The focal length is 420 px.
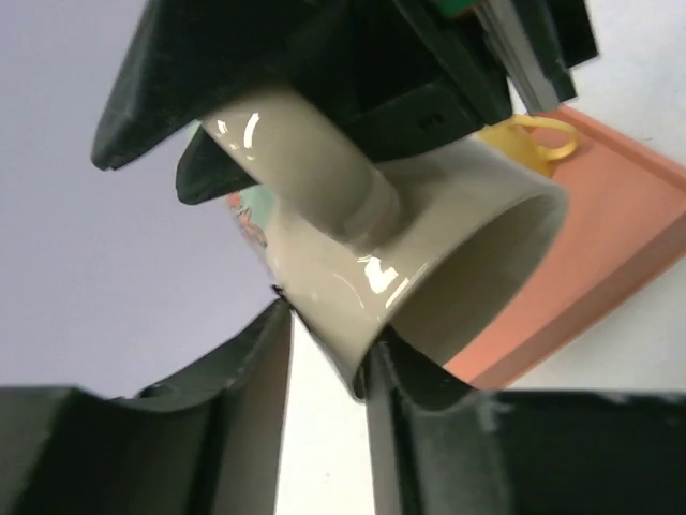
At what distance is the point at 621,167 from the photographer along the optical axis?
1.287ft

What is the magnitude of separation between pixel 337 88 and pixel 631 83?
494 millimetres

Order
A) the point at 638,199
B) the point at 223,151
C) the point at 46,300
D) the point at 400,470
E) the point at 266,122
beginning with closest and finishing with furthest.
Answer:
the point at 400,470 < the point at 266,122 < the point at 223,151 < the point at 638,199 < the point at 46,300

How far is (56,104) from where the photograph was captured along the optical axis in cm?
51.3

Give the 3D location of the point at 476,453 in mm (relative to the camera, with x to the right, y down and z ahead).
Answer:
(10, 14, 31)

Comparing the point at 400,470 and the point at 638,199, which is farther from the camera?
the point at 638,199

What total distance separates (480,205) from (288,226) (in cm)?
5.4

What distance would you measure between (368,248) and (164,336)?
655 millimetres

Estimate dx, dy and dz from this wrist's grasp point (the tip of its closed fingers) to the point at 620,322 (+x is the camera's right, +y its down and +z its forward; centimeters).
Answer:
(23.3, 3.2, 19.2)

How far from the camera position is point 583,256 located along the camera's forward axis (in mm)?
378

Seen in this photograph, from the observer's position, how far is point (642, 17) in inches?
18.82

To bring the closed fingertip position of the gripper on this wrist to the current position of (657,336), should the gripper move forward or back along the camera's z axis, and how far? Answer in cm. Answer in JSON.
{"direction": "forward", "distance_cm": 16.8}

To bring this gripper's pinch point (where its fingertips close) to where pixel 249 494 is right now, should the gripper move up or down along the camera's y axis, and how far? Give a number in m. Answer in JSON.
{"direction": "down", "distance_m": 0.027}

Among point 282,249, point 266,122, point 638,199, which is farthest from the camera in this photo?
point 638,199

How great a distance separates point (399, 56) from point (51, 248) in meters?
0.627

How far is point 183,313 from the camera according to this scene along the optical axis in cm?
68.3

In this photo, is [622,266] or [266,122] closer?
[266,122]

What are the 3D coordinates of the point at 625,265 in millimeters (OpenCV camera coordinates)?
(225, 3, 329)

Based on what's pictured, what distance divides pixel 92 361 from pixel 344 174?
69.1 cm

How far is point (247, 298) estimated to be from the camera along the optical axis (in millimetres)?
728

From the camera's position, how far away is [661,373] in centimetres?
30.5

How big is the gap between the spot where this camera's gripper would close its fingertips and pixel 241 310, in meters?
0.609

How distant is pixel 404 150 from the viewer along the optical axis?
9.6cm

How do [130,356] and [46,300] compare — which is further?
[130,356]

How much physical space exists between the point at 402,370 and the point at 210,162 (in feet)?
0.229

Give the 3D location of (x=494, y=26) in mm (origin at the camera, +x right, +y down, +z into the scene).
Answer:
(26, -40, 71)

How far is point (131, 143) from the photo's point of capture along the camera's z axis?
9.2 centimetres
